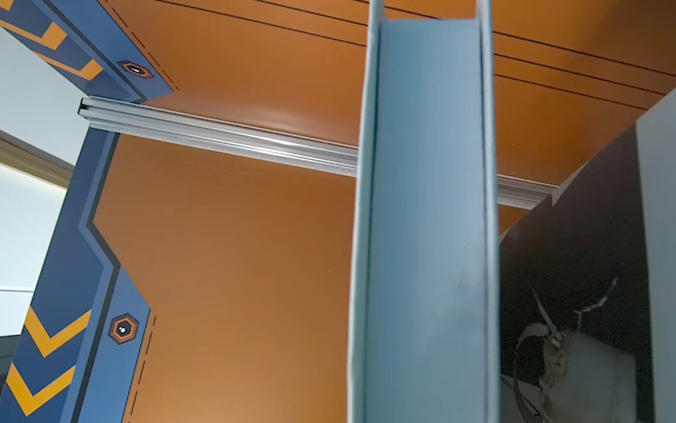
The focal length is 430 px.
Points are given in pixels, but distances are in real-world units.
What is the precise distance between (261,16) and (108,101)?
0.464 metres

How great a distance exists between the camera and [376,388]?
0.233 ft

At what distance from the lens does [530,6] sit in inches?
14.77

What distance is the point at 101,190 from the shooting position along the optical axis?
0.854m

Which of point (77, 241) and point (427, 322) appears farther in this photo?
point (77, 241)

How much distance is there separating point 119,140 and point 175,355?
0.376 metres

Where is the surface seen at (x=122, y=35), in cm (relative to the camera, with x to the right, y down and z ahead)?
(-26.7, -21.1, 61.9)

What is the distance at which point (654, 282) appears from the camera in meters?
0.106

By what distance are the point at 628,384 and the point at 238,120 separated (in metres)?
0.768

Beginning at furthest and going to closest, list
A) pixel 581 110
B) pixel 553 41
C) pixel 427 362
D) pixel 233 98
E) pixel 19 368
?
pixel 19 368
pixel 233 98
pixel 581 110
pixel 553 41
pixel 427 362

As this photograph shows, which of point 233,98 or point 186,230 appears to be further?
point 186,230

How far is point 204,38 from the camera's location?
57.3 centimetres

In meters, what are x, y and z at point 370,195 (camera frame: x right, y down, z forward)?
(0.007, -0.003, 0.082)

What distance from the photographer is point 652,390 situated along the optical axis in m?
0.102

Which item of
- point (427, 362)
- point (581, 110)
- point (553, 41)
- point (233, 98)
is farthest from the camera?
point (233, 98)

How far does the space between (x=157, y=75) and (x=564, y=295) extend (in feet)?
2.254

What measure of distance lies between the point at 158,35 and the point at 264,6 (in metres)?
0.179

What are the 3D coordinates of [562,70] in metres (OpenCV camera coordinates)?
(0.257, -0.152, 0.447)

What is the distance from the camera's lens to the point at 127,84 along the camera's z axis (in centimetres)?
77.0

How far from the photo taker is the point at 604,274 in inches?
5.20

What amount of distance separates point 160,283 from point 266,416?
0.280 metres

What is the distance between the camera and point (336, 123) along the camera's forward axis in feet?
2.400

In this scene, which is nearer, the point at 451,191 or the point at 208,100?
the point at 451,191
